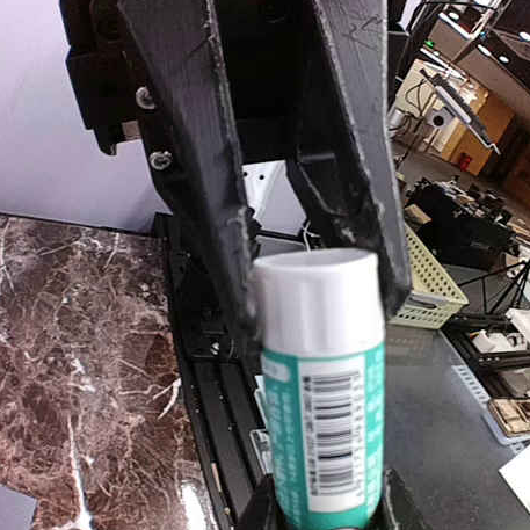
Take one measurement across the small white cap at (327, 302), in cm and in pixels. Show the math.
Physical size ≈ 1.9 cm
Edges: (258, 310), (379, 297)
Size in pixels = sqrt((379 - 258)^2 + (310 - 297)^2) = 122 px
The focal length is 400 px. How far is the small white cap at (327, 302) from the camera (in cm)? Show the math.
Distance = focal length * physical size / size in pixels = 400 * 1.9 / 122 = 6.2 cm
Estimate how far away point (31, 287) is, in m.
0.38
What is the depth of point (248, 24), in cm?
8.7
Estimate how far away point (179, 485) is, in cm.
29.7
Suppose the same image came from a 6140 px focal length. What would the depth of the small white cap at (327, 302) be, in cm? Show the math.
Distance = focal length * physical size / size in pixels = 6140 * 1.9 / 122 = 95.6 cm
